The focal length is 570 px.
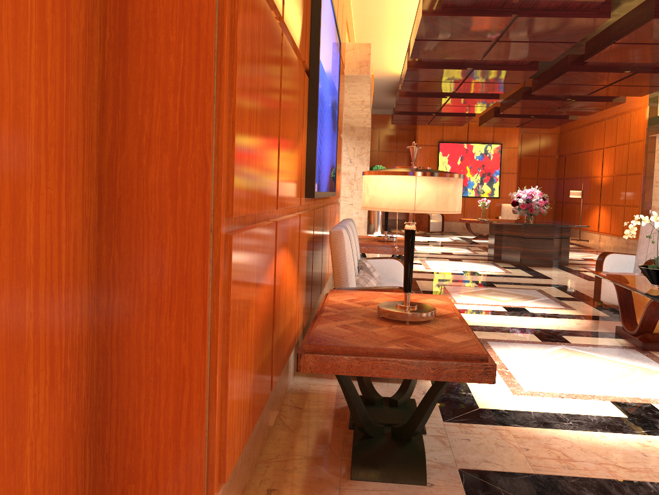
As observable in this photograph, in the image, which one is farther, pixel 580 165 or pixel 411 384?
pixel 580 165

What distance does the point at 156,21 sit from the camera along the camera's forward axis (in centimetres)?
157

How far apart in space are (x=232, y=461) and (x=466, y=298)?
512 centimetres

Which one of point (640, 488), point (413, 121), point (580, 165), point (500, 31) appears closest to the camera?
point (640, 488)

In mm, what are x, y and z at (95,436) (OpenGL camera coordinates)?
(-679, -615, -1656)

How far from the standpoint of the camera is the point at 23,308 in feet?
4.22

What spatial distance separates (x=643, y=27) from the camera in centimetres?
689

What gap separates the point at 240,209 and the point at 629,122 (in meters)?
15.3

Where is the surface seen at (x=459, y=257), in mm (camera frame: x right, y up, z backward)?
(2477, -626, -10892)

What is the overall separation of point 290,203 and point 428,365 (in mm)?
1127

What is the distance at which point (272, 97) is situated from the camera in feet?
7.30

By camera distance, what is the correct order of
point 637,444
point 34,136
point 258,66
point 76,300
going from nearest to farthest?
point 34,136 → point 76,300 → point 258,66 → point 637,444

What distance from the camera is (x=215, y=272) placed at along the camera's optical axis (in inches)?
64.3

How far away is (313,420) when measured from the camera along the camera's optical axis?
2.93m

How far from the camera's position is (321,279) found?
4895mm

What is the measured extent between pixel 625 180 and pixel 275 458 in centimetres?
1467

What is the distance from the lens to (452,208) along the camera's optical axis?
2441 millimetres

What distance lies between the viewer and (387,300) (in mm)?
3045

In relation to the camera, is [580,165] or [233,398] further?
[580,165]

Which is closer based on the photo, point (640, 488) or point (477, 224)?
point (640, 488)

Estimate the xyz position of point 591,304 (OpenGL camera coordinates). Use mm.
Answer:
(2967, -905, -6467)

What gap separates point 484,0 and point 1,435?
646 cm

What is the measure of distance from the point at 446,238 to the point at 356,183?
3419 millimetres
